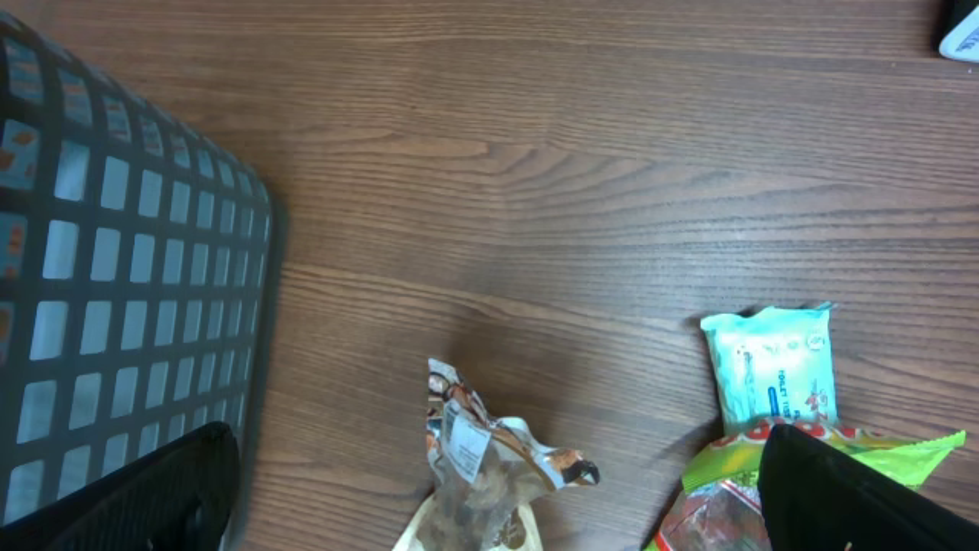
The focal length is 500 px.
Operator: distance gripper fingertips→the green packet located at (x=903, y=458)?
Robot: 28.8 cm.
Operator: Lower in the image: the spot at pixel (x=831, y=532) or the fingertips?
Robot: The spot at pixel (x=831, y=532).
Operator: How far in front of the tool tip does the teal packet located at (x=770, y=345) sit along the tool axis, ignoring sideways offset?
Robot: 20.1 cm.
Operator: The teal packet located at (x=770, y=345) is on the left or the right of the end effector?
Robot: Right.
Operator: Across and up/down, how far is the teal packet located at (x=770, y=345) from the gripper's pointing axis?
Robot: Right by 18.3 cm; down by 11.1 cm.
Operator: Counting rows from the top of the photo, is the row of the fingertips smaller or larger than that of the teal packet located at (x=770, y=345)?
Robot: Larger.
